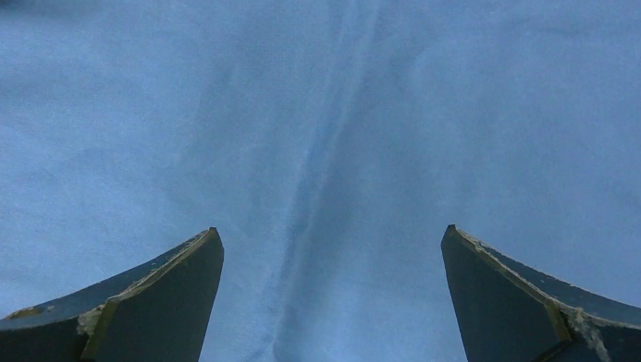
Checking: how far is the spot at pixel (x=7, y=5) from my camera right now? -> About 0.206 m
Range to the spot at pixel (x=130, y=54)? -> About 0.213 m
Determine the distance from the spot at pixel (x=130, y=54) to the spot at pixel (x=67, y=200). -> About 0.083 m
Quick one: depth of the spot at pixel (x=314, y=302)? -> About 0.223 m
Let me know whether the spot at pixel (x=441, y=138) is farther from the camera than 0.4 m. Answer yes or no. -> No
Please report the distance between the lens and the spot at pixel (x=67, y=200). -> About 0.209 m
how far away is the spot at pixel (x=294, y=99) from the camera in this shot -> About 0.224 m
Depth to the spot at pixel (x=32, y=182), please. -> About 0.207 m
